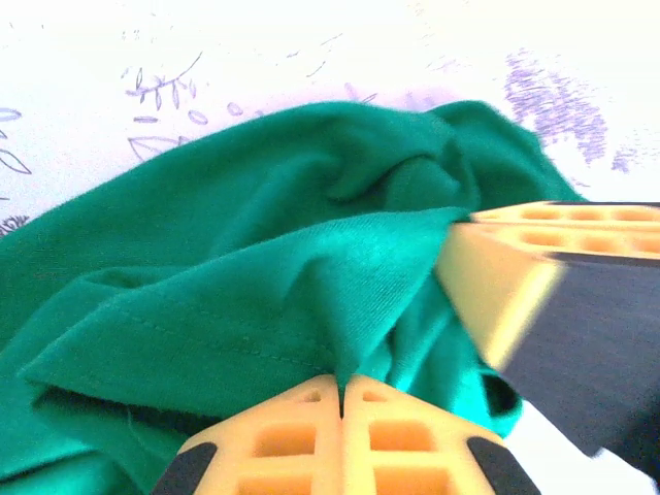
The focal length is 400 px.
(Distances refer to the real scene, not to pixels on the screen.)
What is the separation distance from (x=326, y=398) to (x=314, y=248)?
0.036m

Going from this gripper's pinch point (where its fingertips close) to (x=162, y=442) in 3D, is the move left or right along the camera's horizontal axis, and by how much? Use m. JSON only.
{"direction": "left", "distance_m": 0.046}

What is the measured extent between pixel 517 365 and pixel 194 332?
82 millimetres

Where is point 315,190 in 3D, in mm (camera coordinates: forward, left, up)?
(169, 8, 24)

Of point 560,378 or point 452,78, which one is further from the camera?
point 452,78

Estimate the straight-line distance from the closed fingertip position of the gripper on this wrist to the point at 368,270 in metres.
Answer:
0.031

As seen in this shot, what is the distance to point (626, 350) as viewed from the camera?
0.090 metres

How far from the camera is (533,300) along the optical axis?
95 mm

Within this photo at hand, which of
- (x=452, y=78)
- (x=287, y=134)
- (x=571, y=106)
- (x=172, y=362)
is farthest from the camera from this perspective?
(x=571, y=106)

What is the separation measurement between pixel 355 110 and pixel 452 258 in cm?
8.0

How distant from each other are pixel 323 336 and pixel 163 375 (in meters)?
0.039

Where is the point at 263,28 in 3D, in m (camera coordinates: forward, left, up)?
(0.169, 0.030, 0.093)

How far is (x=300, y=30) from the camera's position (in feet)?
0.586

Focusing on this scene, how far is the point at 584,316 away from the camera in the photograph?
0.299 ft

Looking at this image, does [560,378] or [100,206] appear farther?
[100,206]

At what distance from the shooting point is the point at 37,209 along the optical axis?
12.8 centimetres

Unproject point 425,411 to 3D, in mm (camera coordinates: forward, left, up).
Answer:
(73, -17, -30)

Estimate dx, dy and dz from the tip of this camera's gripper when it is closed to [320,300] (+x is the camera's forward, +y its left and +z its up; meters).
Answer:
(0.006, 0.005, 0.021)

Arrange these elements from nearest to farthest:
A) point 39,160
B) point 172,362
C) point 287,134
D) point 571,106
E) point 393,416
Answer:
1. point 393,416
2. point 172,362
3. point 39,160
4. point 287,134
5. point 571,106

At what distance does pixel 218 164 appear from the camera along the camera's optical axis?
15.1cm

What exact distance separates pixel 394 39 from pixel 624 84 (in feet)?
0.863

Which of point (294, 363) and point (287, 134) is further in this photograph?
point (287, 134)

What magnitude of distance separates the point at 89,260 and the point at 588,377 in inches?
5.78

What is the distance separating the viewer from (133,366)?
0.095 metres

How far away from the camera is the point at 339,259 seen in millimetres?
100

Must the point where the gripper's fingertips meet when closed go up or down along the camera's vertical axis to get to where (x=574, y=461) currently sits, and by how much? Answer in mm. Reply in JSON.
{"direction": "down", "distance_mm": 124}

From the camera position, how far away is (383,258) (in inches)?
4.08
